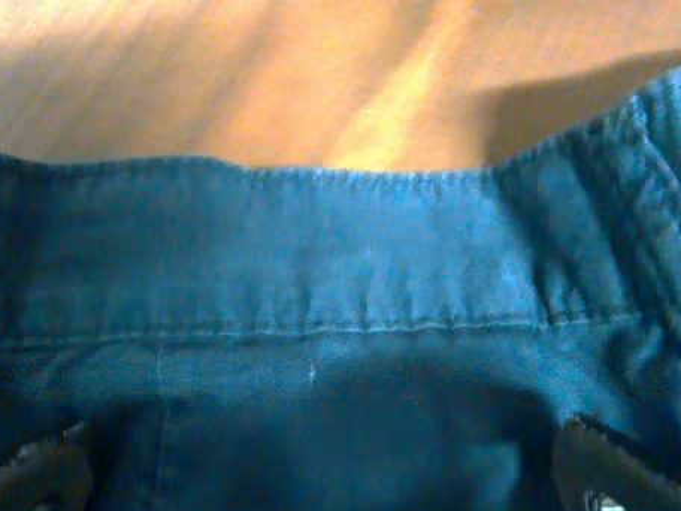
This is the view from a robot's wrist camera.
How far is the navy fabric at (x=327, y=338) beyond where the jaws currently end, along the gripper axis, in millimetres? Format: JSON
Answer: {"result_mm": 17}
